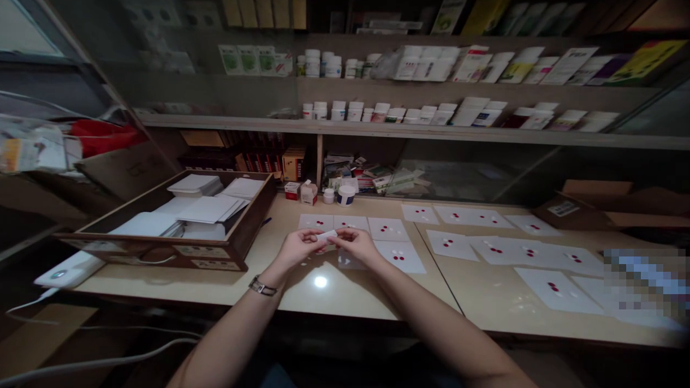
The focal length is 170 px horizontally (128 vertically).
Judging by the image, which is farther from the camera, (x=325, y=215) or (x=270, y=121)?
(x=325, y=215)

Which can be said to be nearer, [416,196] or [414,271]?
[414,271]

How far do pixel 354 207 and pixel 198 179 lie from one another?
51.4 centimetres

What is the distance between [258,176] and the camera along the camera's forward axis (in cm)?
53.3

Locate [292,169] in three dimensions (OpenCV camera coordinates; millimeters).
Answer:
(-202, -125, 637)

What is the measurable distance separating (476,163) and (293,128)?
3.404ft

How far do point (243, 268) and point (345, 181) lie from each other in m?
0.454

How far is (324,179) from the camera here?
0.670m

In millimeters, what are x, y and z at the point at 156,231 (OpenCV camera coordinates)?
(-405, 108, 318)

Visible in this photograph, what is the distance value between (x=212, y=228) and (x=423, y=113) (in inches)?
25.06

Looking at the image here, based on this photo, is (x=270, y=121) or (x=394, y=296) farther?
(x=270, y=121)

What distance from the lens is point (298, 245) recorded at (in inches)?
12.97

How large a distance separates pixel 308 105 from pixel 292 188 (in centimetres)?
30.7

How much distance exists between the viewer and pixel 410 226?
1.794 feet

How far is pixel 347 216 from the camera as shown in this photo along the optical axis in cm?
54.7

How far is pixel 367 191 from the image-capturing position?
2.170 feet

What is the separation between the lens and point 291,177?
26.42 inches

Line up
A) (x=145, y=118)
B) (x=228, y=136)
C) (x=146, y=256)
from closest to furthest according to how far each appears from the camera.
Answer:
(x=146, y=256) < (x=145, y=118) < (x=228, y=136)

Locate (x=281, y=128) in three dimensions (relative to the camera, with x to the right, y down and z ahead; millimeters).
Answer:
(-164, -226, 421)

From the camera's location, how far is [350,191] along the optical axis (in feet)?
1.766

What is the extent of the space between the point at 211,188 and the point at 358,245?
0.497 meters

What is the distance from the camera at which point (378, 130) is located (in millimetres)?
449

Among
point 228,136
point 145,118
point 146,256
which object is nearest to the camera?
point 146,256
